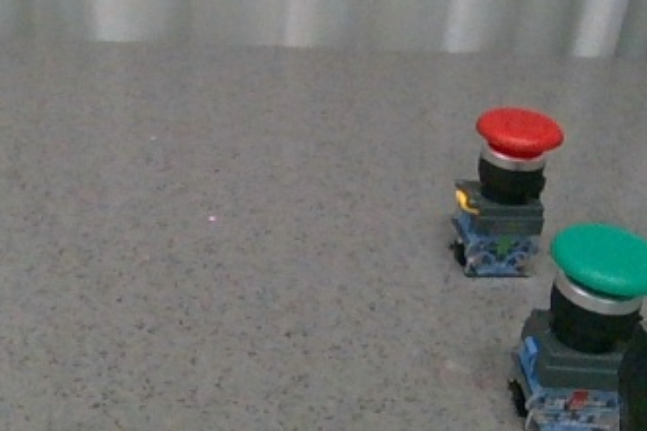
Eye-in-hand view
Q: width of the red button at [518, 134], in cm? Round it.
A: The real-world width of the red button at [518, 134] is close to 4 centimetres.
